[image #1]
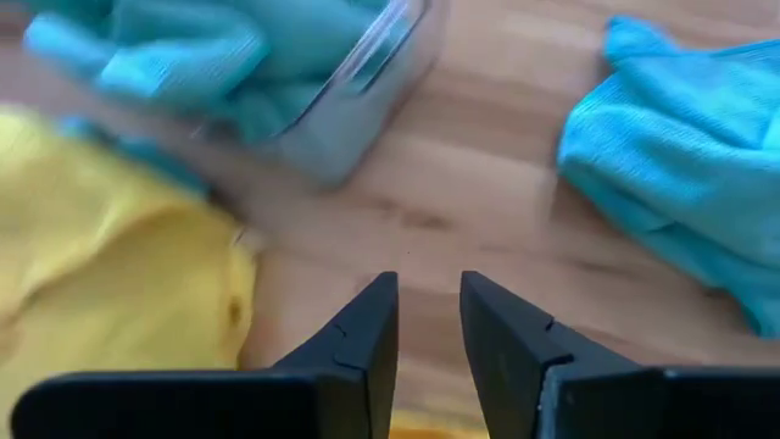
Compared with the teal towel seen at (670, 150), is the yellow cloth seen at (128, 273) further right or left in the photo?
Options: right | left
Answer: left
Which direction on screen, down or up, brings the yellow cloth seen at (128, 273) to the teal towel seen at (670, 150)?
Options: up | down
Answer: up
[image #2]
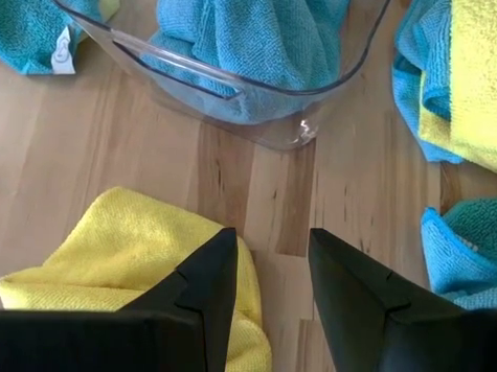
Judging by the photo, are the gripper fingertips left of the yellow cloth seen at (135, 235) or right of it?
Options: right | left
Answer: right
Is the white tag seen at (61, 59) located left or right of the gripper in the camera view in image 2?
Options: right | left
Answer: left
